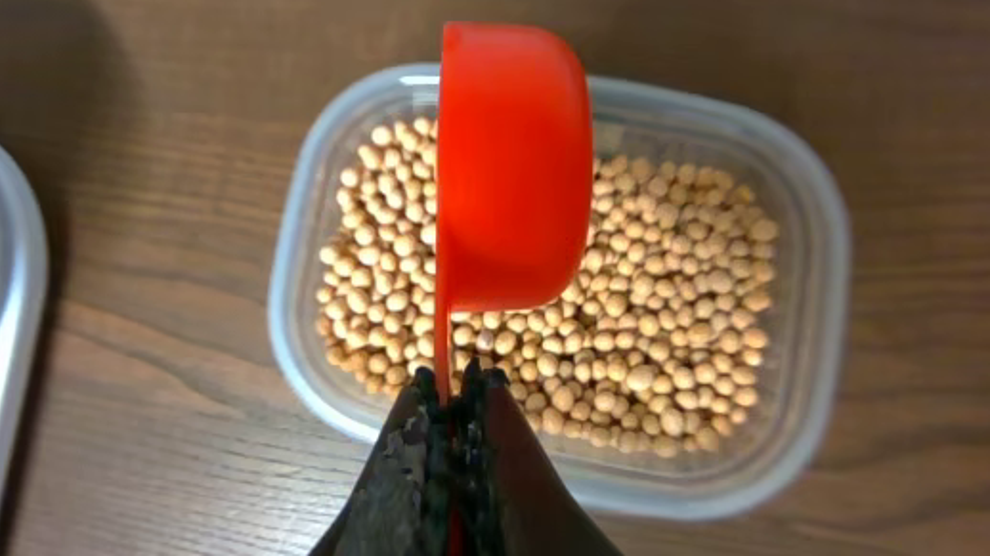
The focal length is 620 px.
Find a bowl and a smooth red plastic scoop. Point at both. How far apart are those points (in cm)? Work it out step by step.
Bowl: at (662, 125), depth: about 18.4 cm
Smooth red plastic scoop: at (513, 174), depth: about 10.3 cm
Difference in the image plane: about 5.7 cm
Depth difference = 18.4 - 10.3 = 8.1 cm
Total distance = sqrt(difference in the image plane^2 + depth difference^2) = sqrt(5.7^2 + 8.1^2) = 9.9 cm
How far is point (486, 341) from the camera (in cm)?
19.6
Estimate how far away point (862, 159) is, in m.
0.23
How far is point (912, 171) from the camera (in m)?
0.23
